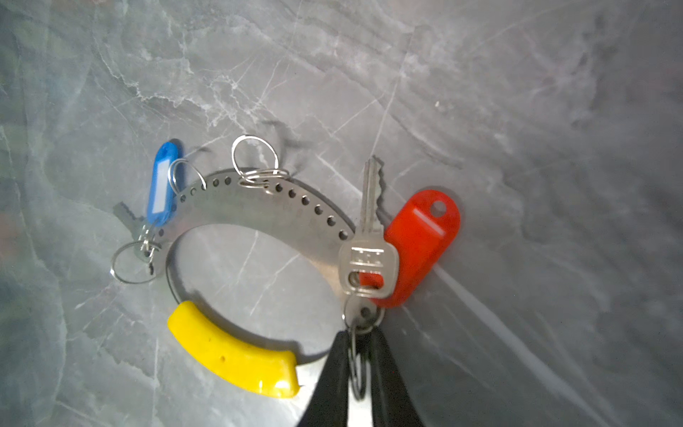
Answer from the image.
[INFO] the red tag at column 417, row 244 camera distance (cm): 9
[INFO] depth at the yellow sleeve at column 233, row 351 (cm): 12
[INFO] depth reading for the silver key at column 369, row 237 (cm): 10
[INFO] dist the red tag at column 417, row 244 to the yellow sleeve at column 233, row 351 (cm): 10
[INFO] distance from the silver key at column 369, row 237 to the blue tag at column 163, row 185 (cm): 13
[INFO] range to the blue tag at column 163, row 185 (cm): 14
